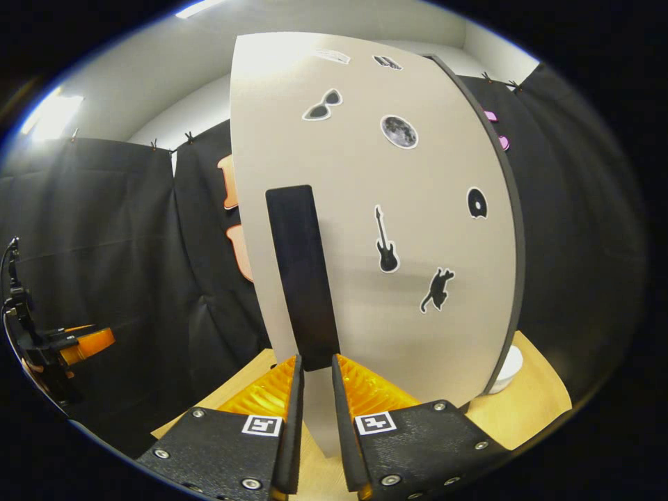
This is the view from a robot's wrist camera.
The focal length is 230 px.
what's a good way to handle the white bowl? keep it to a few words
grip the rim gently, keep it level
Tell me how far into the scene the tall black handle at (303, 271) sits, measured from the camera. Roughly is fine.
5 inches
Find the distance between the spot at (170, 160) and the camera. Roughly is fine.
18 inches
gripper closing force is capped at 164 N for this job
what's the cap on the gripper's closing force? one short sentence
the closing force is capped at 164 N.
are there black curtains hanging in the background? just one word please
yes
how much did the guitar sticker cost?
i can't tell the price of the guitar sticker from a photo.
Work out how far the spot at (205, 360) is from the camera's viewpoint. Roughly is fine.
19 inches
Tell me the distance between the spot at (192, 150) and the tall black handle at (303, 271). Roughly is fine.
22 inches
